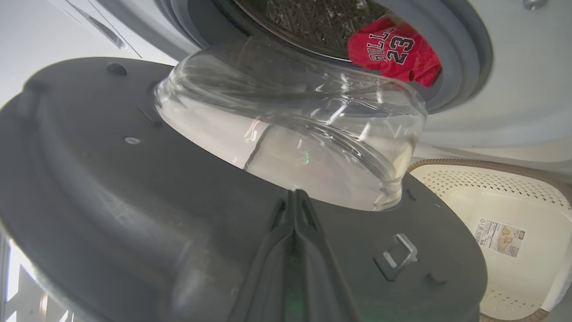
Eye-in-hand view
In three-dimensional space, how far apart are point (498,148) and point (511,229)? Reply in plain English.
=> distance from point (498,148) to point (511,229) is roughly 22.5 cm
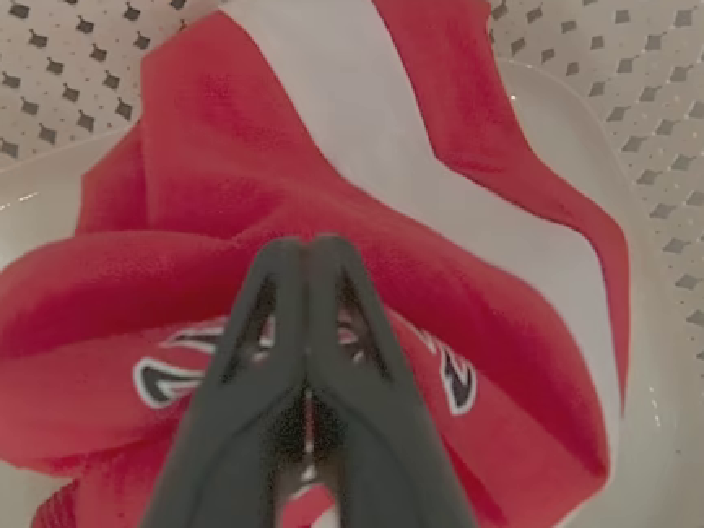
In three-dimensional space, how far apart are point (667,90) and point (685,0)? Reply in plain English.
=> distance from point (667,90) to point (685,0) is roughly 2.6 cm
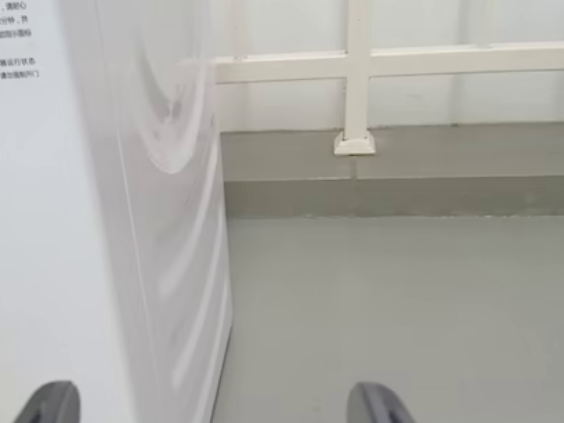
In three-dimensional space, how far apart are point (373,213) and point (481,365)? Reply in plain English.
=> distance from point (373,213) to point (481,365) is roughly 42.8 cm
